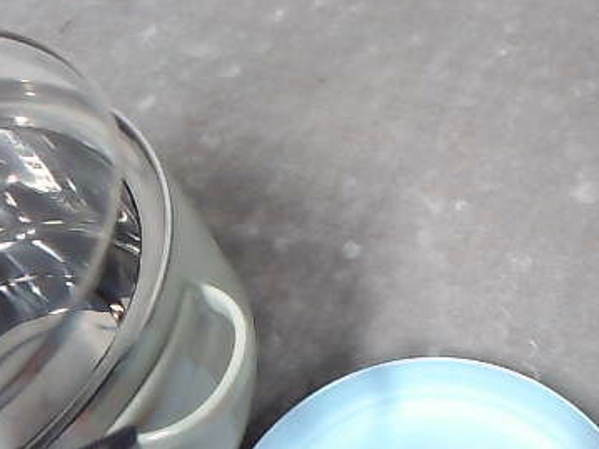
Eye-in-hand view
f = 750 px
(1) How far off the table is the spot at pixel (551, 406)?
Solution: 0.022 metres.
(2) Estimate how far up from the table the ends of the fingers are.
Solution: 0.232 metres.
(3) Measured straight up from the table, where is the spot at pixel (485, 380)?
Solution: 0.022 metres.
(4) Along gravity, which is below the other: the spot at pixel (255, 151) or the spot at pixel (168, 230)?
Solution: The spot at pixel (255, 151).
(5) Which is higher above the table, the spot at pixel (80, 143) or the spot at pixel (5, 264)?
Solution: The spot at pixel (80, 143).
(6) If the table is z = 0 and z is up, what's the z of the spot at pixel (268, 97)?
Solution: 0.000 metres.
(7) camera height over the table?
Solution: 0.358 metres.
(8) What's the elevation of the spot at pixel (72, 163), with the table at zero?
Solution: 0.111 metres.
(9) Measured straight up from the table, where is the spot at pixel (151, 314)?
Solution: 0.134 metres.
